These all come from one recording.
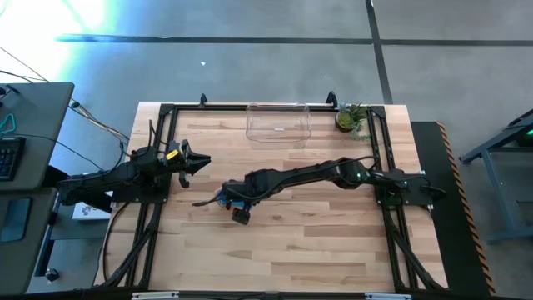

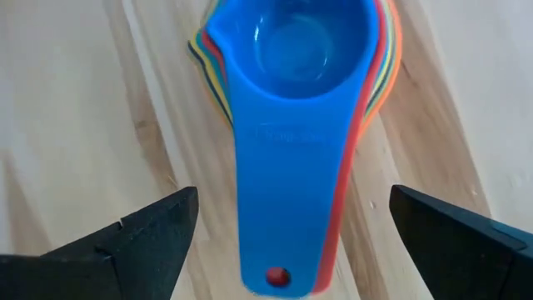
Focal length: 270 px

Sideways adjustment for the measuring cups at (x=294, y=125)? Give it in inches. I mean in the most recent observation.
Left 0.1 in
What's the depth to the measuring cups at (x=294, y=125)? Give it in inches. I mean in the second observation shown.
3.6 in
